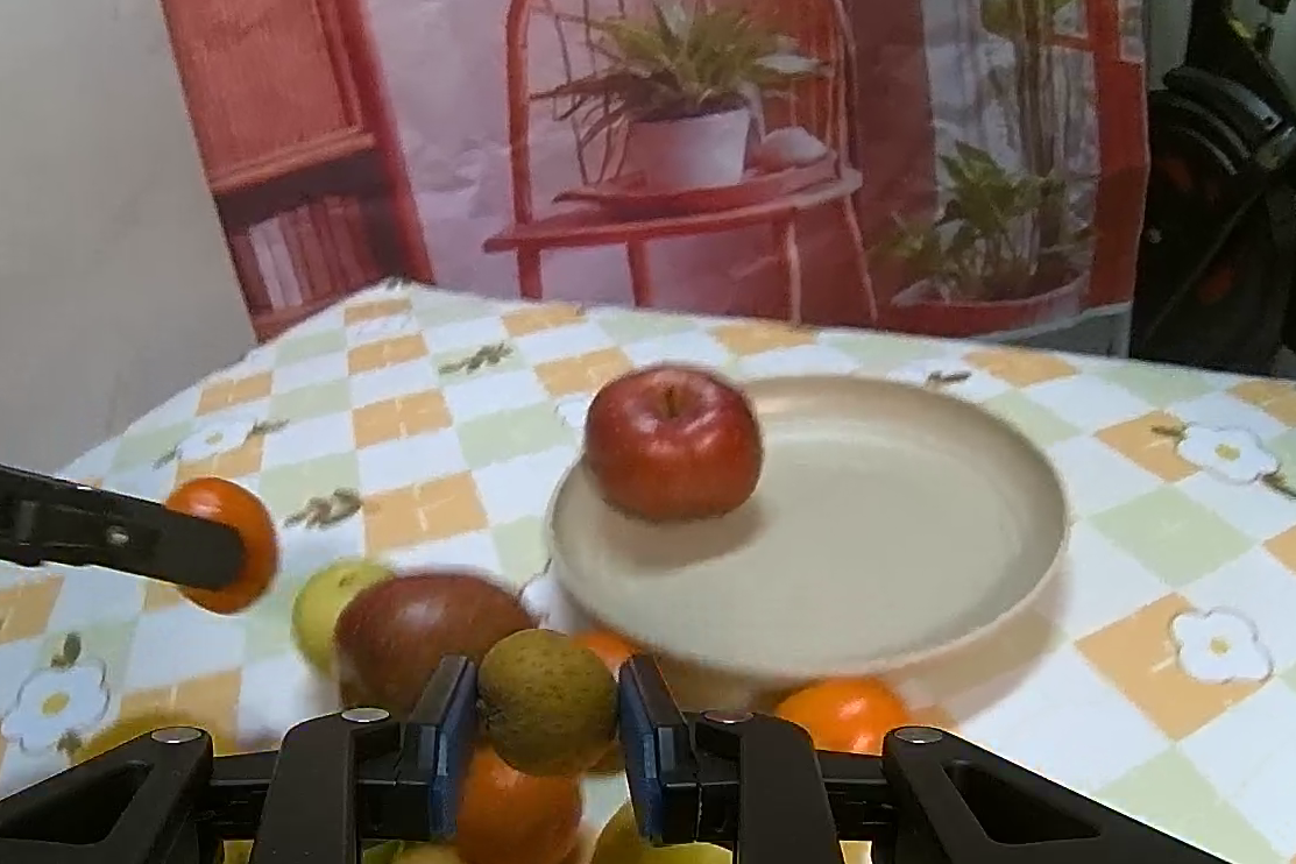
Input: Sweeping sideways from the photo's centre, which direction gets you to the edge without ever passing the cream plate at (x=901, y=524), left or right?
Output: Left.
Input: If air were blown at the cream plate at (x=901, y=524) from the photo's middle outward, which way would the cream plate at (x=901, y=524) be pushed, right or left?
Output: Right.
